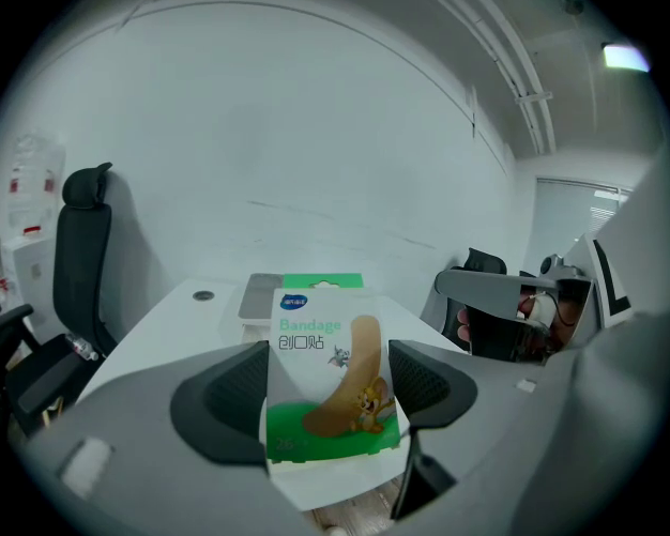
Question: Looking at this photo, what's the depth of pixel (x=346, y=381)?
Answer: approximately 77 mm

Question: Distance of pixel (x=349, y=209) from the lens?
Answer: approximately 634 mm

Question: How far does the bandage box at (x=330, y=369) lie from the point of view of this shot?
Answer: approximately 80 mm

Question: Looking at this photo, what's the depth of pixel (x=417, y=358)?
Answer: approximately 63 mm

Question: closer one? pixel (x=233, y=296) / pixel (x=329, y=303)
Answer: pixel (x=329, y=303)

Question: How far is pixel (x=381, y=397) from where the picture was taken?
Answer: approximately 74 mm

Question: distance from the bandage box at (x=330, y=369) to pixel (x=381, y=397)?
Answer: approximately 33 mm

